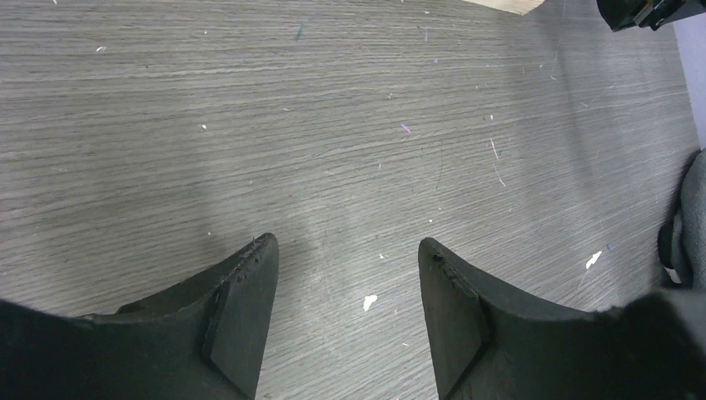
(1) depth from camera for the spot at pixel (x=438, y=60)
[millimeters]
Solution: 256 mm
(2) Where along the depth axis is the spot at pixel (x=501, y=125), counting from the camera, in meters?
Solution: 0.281 m
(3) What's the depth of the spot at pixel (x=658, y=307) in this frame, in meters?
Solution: 0.036 m
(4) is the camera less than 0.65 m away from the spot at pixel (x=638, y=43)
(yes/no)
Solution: yes
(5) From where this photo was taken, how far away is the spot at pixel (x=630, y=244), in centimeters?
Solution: 35.2 cm
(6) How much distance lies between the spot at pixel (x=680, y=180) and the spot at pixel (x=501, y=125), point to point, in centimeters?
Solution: 30.5 cm
